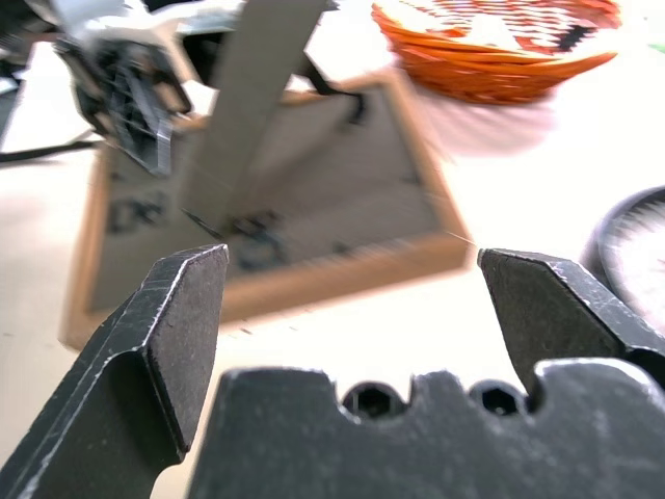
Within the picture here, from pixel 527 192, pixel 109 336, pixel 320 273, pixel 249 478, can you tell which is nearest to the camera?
pixel 249 478

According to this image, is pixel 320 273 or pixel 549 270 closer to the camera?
pixel 549 270

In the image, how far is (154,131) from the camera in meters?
0.238

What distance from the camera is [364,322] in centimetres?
23.6

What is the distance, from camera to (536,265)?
0.257 ft

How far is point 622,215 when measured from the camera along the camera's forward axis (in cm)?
24.3

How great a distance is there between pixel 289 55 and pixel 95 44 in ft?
0.429

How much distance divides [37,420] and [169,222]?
0.600ft

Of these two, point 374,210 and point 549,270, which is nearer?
point 549,270

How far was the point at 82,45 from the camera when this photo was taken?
0.727ft

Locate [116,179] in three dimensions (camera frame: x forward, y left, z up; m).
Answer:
(0.241, 0.124, 0.041)

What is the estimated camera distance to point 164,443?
6.7cm

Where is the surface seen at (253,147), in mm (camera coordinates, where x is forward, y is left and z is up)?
(193, 35, 48)

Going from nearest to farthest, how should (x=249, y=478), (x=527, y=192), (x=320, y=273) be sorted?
(x=249, y=478) → (x=320, y=273) → (x=527, y=192)

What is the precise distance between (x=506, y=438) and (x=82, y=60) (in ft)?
0.869

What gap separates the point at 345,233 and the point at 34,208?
0.271m

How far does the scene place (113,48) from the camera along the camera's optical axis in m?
0.226

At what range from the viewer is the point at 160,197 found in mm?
234

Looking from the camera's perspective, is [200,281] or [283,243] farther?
[283,243]

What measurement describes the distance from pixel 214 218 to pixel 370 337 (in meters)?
0.107

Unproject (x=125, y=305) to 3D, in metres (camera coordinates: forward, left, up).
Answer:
(0.068, 0.034, -0.009)

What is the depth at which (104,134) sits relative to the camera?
24.3 cm

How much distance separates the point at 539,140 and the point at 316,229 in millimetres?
237
